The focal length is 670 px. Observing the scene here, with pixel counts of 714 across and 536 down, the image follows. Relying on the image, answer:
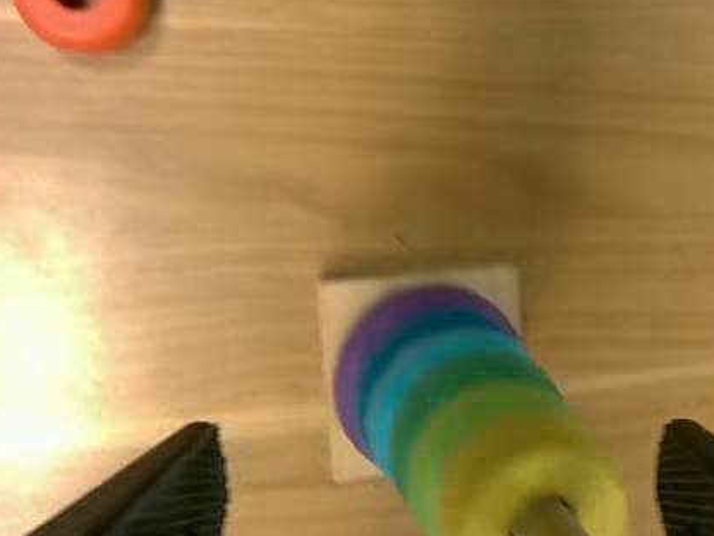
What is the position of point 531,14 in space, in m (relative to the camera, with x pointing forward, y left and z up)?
(0.278, -0.075, 0.109)

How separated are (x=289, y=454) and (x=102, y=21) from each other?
0.19 m

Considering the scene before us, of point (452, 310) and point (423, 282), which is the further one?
point (423, 282)

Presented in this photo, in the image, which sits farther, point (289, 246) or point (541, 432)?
point (289, 246)

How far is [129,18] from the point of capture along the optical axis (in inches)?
9.53

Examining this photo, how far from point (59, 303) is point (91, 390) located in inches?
1.47

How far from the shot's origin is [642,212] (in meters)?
0.30

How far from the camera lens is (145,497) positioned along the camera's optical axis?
0.07m

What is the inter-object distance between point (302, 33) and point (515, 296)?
13.8 cm

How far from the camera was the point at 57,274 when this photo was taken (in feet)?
0.89

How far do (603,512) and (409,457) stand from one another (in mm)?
55

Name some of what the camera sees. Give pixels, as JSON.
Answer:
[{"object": "yellow ring", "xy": [483, 528]}]

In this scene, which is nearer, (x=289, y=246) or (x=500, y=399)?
(x=500, y=399)

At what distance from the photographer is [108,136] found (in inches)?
10.47

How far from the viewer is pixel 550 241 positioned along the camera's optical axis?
298 mm

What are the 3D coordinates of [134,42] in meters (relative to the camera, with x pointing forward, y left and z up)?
(0.261, 0.084, 0.086)

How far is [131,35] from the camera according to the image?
251 millimetres

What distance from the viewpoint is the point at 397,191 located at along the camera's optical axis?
28.5 centimetres
